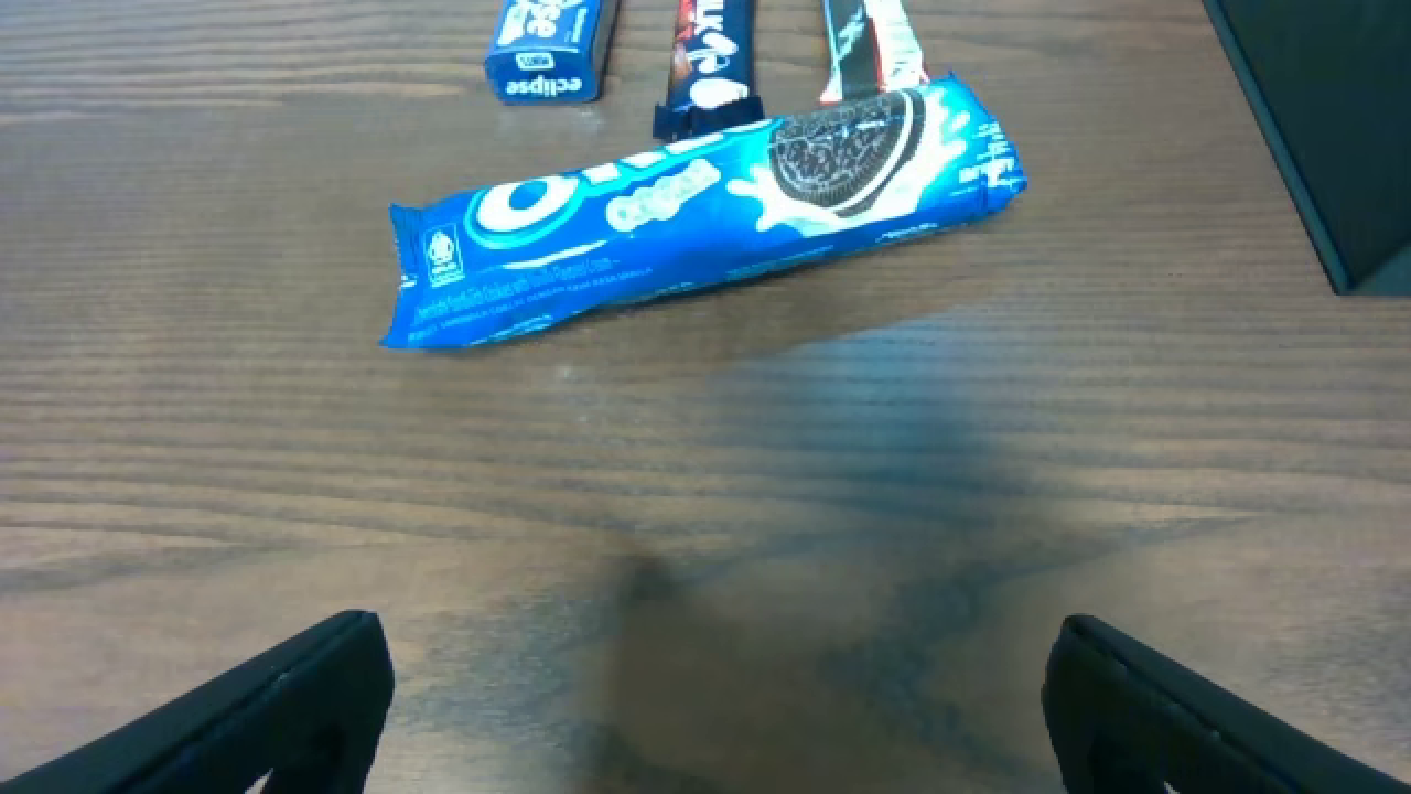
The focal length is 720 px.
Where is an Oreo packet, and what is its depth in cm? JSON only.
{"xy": [777, 195], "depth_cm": 19.3}
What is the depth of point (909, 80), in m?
0.24
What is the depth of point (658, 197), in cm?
19.2
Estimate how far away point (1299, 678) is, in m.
0.16
